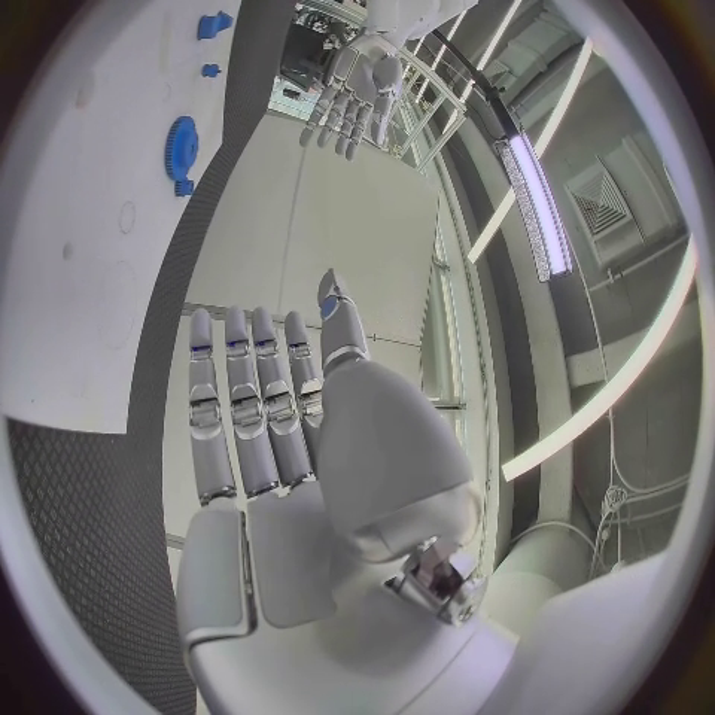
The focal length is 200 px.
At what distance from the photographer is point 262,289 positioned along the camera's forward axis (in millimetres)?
941

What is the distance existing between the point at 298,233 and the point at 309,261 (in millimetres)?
135

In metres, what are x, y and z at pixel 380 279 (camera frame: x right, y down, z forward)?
(0.176, -0.366, 1.147)

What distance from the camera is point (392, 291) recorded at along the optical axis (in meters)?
1.184

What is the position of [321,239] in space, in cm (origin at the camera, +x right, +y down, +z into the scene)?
(-15.7, -50.2, 99.7)

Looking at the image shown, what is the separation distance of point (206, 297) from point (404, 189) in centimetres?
127.3

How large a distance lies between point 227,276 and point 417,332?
1157mm

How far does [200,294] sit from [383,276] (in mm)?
1012

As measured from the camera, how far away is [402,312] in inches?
48.29

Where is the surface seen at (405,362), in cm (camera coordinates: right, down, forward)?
(34.7, 3.0, 123.8)

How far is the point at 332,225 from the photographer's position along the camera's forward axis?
1.006m

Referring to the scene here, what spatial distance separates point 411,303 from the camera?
1.243m

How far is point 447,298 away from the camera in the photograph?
2.161 meters

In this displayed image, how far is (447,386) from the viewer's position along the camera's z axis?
6.279 feet

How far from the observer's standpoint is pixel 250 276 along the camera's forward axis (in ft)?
2.981

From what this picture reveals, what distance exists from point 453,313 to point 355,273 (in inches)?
61.11

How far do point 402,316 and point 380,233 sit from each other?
0.433m

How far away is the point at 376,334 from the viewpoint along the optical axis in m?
1.179
